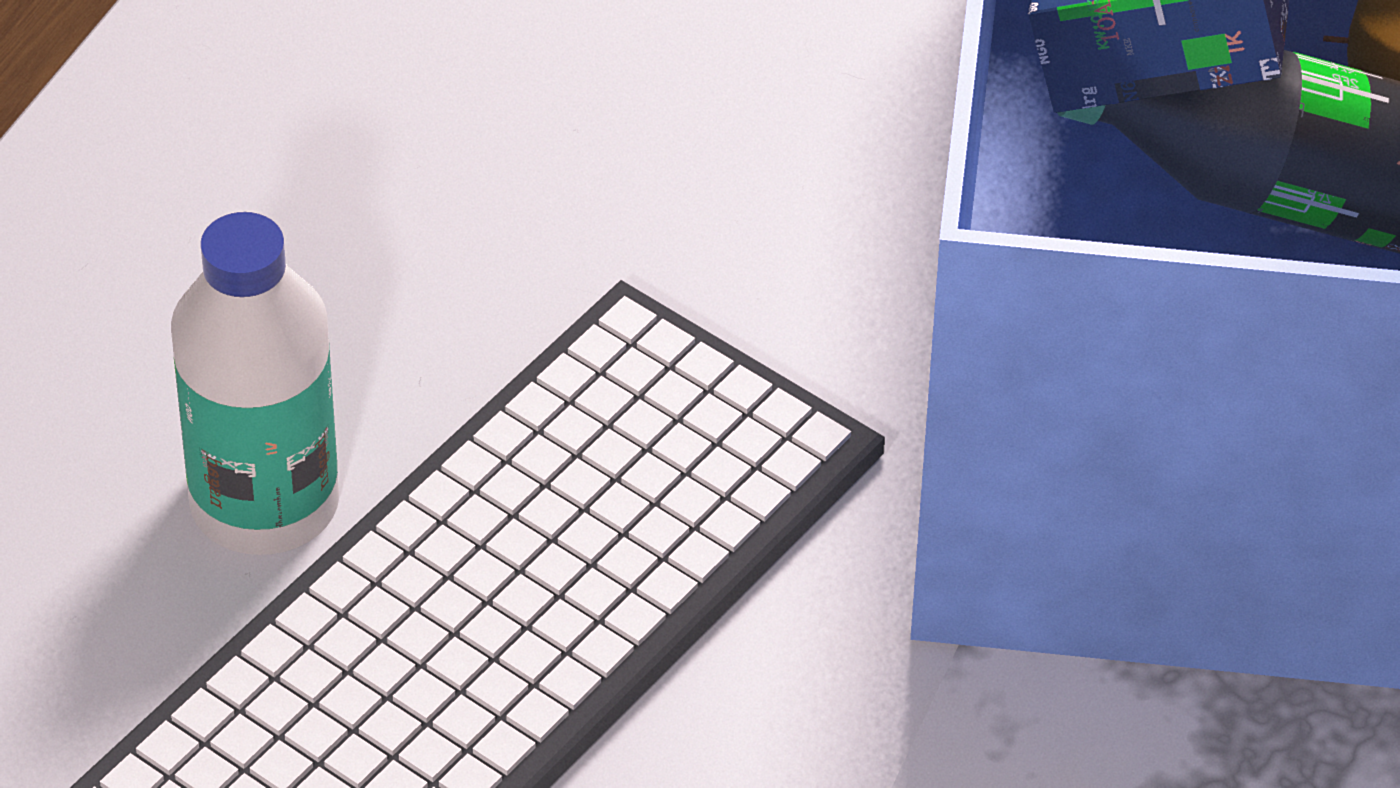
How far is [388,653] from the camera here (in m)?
1.79

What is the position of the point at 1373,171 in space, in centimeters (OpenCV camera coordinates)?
(25.9, -8.5, 186.6)

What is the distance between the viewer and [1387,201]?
187.1cm

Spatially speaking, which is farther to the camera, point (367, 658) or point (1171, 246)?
point (1171, 246)

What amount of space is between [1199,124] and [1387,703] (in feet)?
0.77

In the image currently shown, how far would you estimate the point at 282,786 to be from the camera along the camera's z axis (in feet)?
5.73

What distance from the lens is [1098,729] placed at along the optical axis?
178.6 centimetres

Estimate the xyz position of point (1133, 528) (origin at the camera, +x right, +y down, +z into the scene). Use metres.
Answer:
(0.156, 0.048, 1.749)

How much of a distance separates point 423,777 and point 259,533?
132 mm

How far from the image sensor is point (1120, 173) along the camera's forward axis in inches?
77.42

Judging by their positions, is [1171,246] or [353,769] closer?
[353,769]

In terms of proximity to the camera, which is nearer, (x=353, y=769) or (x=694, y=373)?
(x=353, y=769)

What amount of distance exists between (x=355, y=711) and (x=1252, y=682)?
0.33m

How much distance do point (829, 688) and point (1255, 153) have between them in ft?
0.87

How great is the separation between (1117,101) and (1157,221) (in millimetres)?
138

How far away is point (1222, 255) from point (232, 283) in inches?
14.11

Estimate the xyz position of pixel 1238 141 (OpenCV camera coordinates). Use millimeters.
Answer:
(206, -96, 1857)

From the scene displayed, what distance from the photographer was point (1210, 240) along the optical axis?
1.94 meters

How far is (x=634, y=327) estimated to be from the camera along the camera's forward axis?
1.89 meters

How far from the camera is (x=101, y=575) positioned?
72.04 inches

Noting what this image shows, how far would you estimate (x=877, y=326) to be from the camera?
1917 millimetres
